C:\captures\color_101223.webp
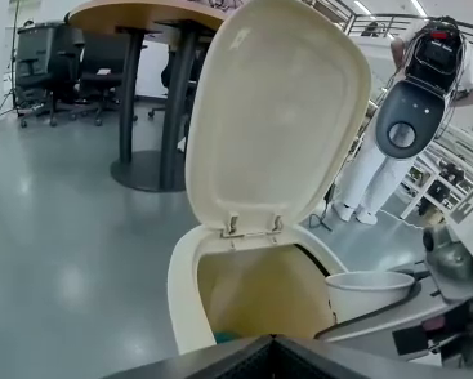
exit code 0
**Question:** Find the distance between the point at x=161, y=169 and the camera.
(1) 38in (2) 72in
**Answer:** (1) 38in

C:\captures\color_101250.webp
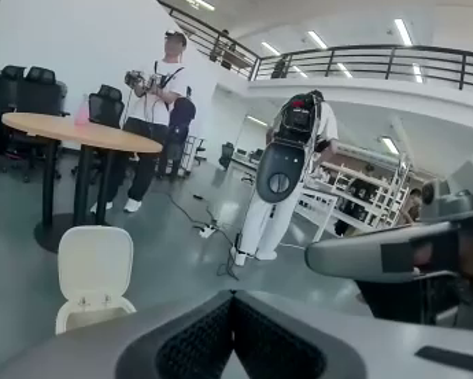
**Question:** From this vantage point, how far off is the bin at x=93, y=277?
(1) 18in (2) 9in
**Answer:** (1) 18in

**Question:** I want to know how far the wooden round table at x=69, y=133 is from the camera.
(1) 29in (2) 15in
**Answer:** (1) 29in

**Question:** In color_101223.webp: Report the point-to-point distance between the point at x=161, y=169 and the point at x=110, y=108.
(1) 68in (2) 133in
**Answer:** (1) 68in

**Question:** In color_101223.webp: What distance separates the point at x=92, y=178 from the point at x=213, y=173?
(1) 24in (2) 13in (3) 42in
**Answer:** (3) 42in

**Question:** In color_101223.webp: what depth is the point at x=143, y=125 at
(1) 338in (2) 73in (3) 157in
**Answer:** (2) 73in

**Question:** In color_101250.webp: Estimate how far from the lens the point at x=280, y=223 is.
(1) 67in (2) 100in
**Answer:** (1) 67in

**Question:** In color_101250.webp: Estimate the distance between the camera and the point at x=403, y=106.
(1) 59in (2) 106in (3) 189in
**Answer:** (2) 106in

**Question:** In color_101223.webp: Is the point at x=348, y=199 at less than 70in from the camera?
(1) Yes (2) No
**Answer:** (1) Yes

